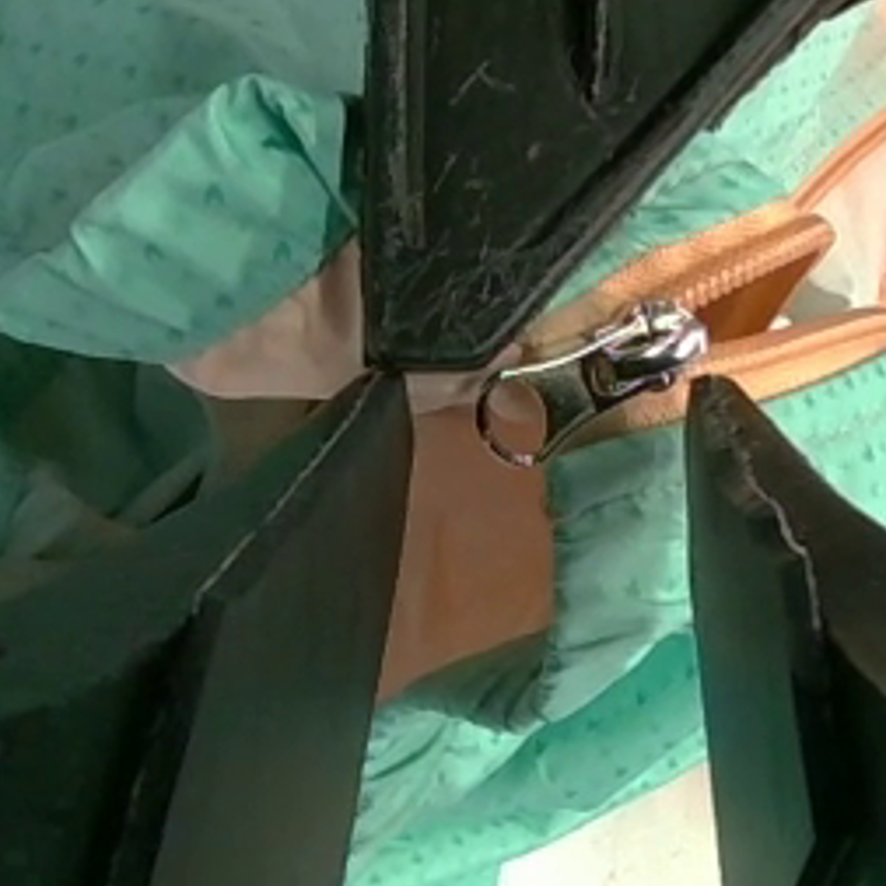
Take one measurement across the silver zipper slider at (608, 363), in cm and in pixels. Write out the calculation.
Real size ≈ 2.7 cm
Edge pixels: (483, 438), (691, 315)
Apparent size = √((691 - 483)² + (438 - 315)²) = 242 px
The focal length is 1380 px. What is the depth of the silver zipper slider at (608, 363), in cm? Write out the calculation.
Distance from the camera = focal length × real size / apparent size = 1380 × 2.7 / 242 = 15.4 cm
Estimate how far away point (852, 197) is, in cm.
38.2
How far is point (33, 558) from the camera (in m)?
0.237
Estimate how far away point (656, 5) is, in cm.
15.0
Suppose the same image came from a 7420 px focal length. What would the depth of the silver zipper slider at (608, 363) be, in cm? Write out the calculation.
Distance from the camera = focal length × real size / apparent size = 7420 × 2.7 / 242 = 82.8 cm
